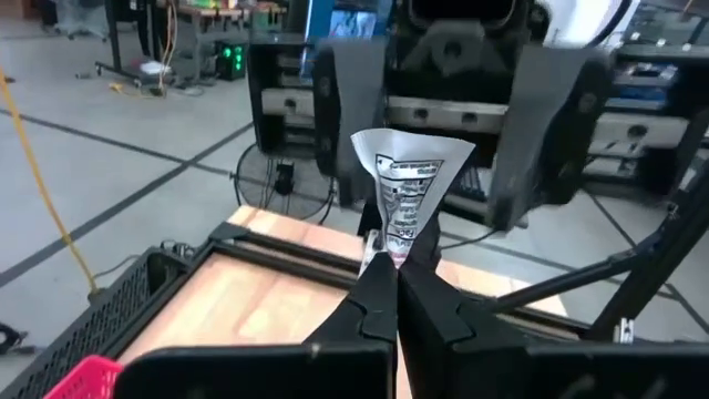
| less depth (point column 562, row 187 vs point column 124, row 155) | point column 562, row 187 |
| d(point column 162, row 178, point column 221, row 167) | 16.8 inches |
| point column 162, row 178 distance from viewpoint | 95.3 inches |
